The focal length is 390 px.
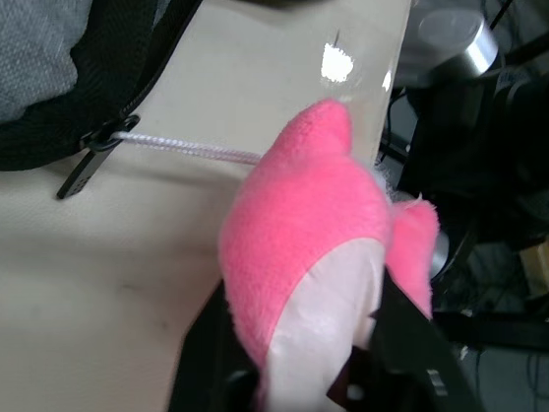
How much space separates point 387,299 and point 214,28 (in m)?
0.11

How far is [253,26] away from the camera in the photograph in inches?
5.75

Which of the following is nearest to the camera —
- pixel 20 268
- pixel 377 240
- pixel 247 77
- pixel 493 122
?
pixel 377 240

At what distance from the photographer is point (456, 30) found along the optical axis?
36.9 cm

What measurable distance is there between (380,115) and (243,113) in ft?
0.22

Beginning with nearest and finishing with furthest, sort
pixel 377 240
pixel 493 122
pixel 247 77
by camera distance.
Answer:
pixel 377 240 < pixel 247 77 < pixel 493 122

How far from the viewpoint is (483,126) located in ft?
0.92

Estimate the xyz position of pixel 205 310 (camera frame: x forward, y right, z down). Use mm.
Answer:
(69, -13, 19)

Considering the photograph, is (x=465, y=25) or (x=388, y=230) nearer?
(x=388, y=230)

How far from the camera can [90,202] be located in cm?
10.2

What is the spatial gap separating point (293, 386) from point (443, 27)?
409mm

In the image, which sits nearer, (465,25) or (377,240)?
(377,240)

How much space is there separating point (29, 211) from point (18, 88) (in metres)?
0.03

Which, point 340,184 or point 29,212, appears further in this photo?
point 29,212

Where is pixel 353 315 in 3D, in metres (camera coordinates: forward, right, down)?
(0.061, 0.012, 0.017)

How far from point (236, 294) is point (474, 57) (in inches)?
14.94

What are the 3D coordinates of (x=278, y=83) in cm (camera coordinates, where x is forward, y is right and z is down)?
(14.7, 0.2, -4.6)

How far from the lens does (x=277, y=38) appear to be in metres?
0.15

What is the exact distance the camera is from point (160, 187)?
11.1 cm

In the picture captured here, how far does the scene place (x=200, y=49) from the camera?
0.13 meters

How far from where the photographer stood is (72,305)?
3.84 inches

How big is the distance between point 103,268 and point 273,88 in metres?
0.09

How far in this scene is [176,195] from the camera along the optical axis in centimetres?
11.3
